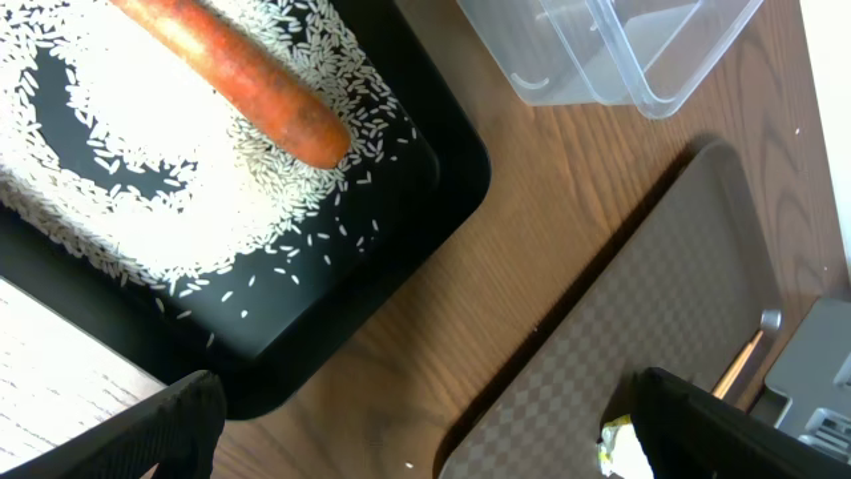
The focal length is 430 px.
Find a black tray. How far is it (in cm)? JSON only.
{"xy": [267, 357], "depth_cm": 23.0}
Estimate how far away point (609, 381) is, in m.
0.38
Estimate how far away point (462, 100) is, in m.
0.27
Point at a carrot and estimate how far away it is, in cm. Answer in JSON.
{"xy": [279, 105], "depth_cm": 19.0}
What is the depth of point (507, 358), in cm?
32.4
